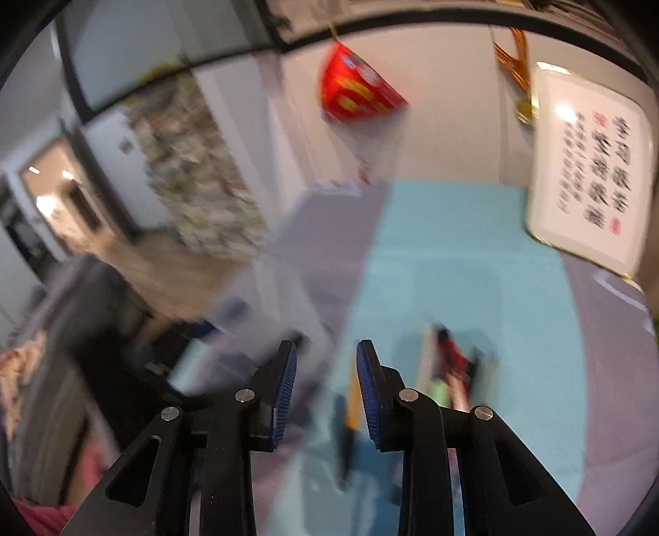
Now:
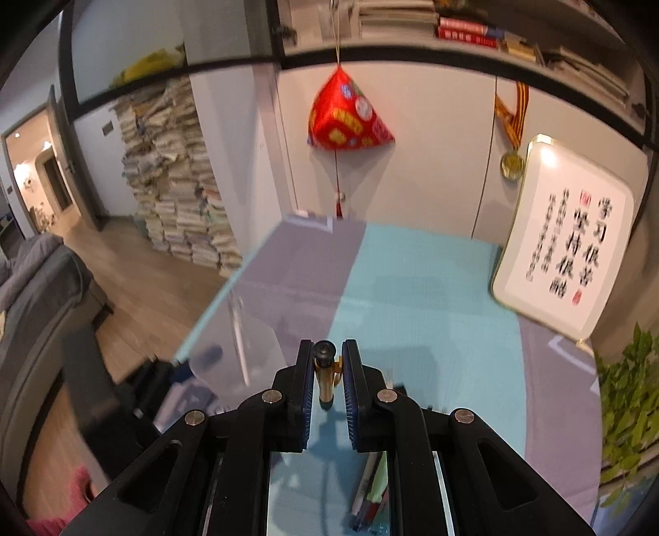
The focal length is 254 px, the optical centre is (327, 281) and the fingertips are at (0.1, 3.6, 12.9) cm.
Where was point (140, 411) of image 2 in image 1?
[162, 366]
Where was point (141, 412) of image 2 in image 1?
[163, 366]
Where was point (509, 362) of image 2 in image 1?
[558, 299]
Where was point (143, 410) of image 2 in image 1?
[166, 364]
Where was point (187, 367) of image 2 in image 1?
[210, 324]
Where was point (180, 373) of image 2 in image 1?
[201, 329]
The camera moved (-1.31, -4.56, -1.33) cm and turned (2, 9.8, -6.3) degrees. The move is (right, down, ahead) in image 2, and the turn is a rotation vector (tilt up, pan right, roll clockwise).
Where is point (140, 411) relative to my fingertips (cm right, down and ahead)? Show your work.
In image 1: (162, 366)
Lens distortion: too large to triangulate
Depth: about 13.4 cm
Right of the camera: about -14.1 cm
Down from the camera: about 9.8 cm
Offset = (right, down, depth) - fingertips = (-14.1, 9.8, 13.4) - (0.1, 3.6, 12.9) = (-14.2, 6.2, 0.5) cm
Between the fingers? no
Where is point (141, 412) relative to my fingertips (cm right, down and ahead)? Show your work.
In image 1: (163, 366)
Lens distortion: too large to triangulate
Depth: about 13.5 cm
Right of the camera: about -14.1 cm
Down from the camera: about 9.9 cm
Offset = (right, down, depth) - fingertips = (-14.1, 9.9, 13.5) - (0.1, 3.6, 12.9) = (-14.2, 6.3, 0.6) cm
Between the fingers? no
